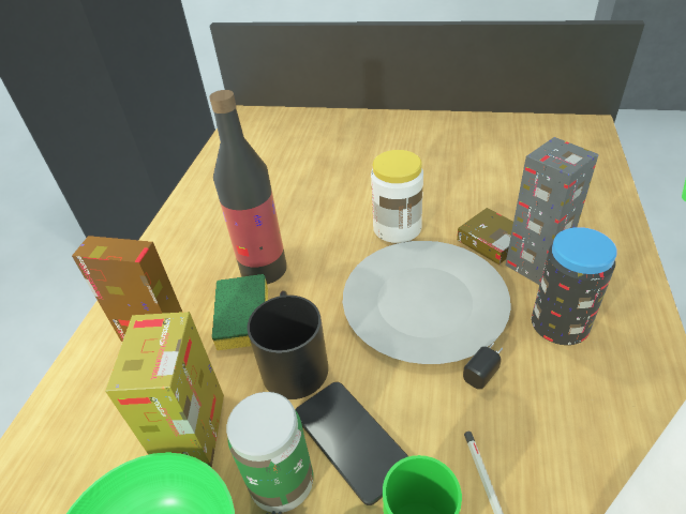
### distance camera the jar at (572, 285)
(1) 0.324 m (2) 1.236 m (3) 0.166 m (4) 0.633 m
4

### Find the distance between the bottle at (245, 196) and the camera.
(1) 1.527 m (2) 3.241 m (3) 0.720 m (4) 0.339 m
3

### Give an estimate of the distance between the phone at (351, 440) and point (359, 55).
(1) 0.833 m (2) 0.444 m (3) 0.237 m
1

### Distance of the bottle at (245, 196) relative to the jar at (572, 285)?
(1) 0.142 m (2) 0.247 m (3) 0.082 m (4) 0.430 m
4

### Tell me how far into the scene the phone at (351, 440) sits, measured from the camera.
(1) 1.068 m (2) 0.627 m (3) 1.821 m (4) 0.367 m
2

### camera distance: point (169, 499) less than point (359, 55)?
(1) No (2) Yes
2

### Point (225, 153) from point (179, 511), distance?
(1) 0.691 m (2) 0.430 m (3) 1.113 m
2

